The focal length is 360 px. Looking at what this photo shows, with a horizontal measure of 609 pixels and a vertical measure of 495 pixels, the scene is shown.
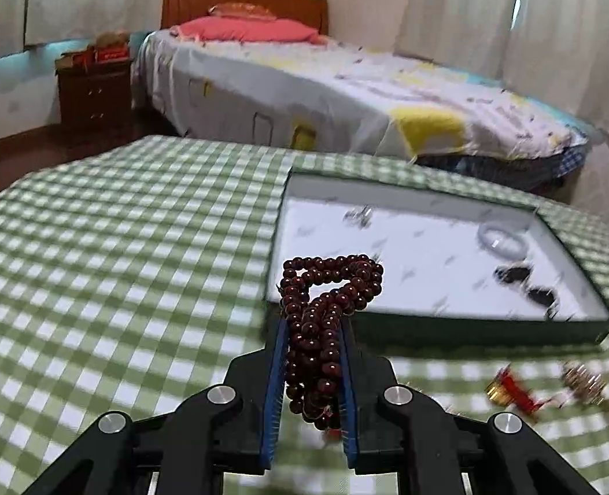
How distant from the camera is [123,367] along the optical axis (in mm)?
203

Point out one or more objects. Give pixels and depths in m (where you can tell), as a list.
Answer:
- dark red bead bracelet (326, 297)
- green tray (483, 330): 0.236 m

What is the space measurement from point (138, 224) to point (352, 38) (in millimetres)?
2654

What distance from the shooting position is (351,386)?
8.0 centimetres

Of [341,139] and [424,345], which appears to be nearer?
[424,345]

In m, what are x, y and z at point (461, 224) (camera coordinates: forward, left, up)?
(0.406, -0.191, 0.027)

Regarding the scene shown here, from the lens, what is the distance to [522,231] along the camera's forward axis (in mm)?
413

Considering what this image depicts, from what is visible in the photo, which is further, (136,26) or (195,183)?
(136,26)

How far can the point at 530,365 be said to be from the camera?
236 millimetres

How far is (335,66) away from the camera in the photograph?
102.5cm

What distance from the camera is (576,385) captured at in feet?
0.69

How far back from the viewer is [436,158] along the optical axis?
26.51 inches

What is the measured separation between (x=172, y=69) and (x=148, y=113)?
0.78 meters

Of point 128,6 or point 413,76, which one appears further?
point 128,6

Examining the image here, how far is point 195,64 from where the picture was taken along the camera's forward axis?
1.22m

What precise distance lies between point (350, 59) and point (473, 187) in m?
1.05

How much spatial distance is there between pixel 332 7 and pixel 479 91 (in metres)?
1.83

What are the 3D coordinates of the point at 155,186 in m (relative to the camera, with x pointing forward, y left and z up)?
(0.402, 0.180, 0.073)
